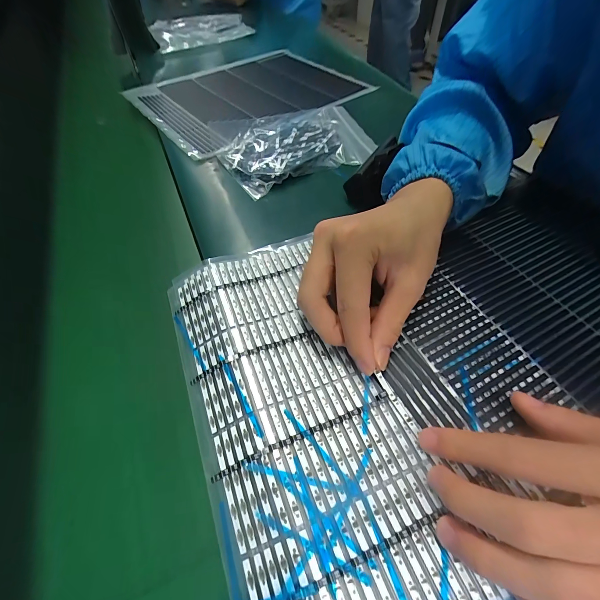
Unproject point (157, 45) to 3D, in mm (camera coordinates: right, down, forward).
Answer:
(-267, -475, 581)

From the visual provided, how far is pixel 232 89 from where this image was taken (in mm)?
490

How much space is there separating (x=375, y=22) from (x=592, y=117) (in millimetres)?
1846

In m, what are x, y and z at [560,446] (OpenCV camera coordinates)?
(0.123, 0.069, 0.146)

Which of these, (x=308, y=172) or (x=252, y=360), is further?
(x=308, y=172)

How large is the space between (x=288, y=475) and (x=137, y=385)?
0.606 meters

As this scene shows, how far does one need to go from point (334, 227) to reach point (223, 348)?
11.2 centimetres

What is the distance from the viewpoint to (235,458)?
18.1cm

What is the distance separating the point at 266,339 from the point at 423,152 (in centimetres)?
19.7

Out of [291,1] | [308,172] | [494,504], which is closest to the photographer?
[494,504]

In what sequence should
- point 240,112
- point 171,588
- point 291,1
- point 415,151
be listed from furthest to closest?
point 291,1, point 240,112, point 415,151, point 171,588

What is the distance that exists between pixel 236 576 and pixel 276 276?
190 millimetres

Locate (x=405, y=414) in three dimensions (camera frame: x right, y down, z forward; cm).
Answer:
(6.6, 7.1, 19.4)

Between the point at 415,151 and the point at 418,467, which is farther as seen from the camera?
the point at 415,151

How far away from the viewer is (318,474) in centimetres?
17.3

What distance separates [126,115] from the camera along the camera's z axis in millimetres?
427

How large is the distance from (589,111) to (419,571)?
34.7 cm

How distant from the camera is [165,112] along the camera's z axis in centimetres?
42.9

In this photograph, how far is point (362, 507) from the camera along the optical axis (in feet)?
0.544

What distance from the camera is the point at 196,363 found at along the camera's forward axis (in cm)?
22.1

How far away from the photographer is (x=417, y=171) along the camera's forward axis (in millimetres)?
255

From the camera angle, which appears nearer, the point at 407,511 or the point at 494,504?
the point at 494,504

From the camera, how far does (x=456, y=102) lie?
295 mm
